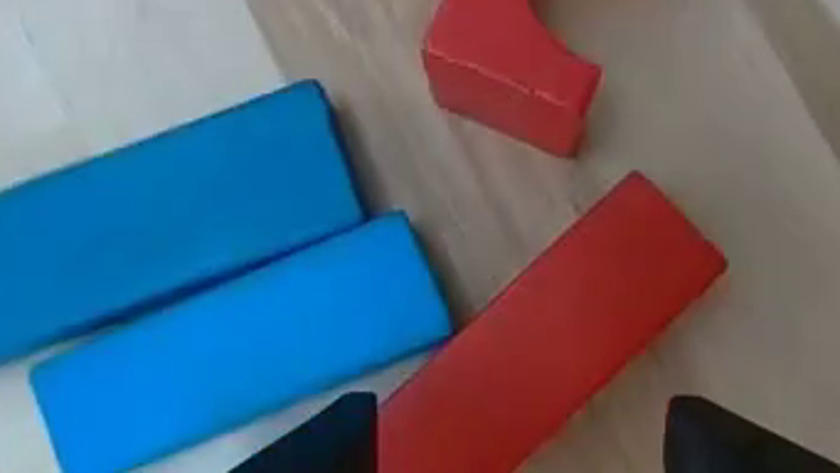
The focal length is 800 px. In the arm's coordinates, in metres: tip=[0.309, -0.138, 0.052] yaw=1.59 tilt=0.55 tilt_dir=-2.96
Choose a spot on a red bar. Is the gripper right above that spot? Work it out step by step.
Red bar: at (550, 355)
Spot straight below the gripper: (532, 435)
Offset right in the picture ≈ 0.003 m
Offset up in the picture ≈ 0.014 m
Picture right, in the arm's axes = (cos(yaw), sin(yaw)) = (cos(1.59), sin(1.59)) = (-0.019, 1.000)
Picture up, in the arm's axes = (-sin(yaw), cos(yaw)) = (-1.000, -0.019)
Move = offset right × picture right + offset up × picture up = 0.003 × (-0.019, 1.000) + 0.014 × (-1.000, -0.019) = (-0.014, 0.003) m
Target = tip + move = (0.309, -0.138) + (-0.014, 0.003) = (0.295, -0.135) m
Length of the move = √((-0.014)² + 0.003²) = 0.014 m
Lined up (within 0.02 m)? 0.014 < 0.02, so yes
